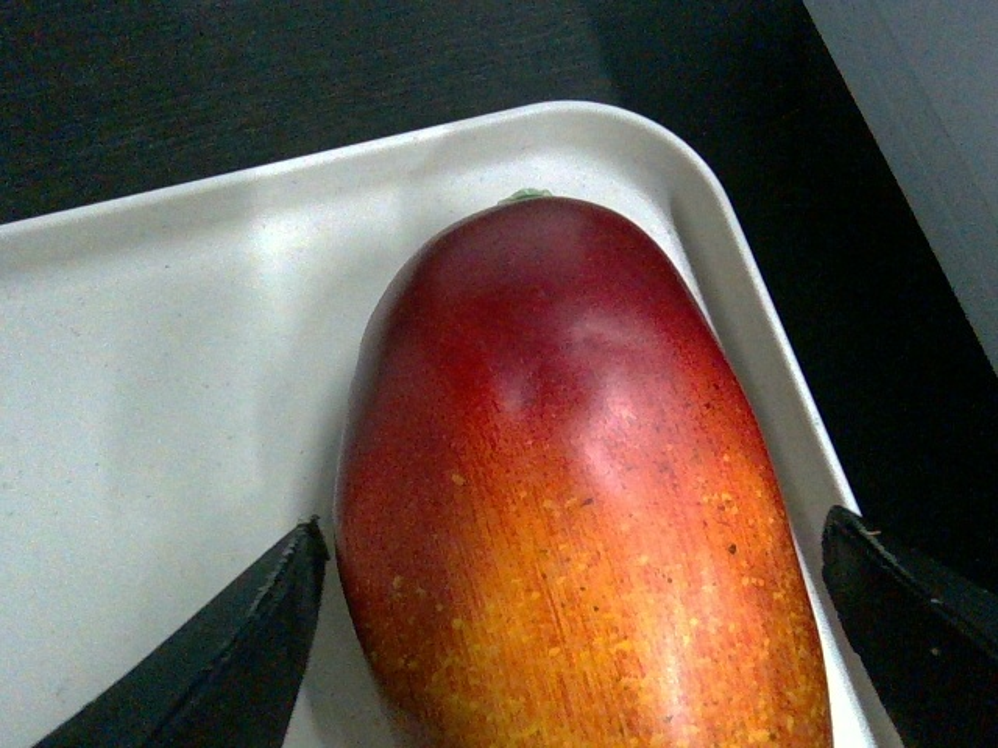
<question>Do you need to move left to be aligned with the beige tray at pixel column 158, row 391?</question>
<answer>Yes</answer>
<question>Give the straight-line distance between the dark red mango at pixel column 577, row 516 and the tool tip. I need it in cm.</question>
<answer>3.1 centimeters</answer>
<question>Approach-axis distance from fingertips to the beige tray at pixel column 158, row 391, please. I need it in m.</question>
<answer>0.034 meters</answer>
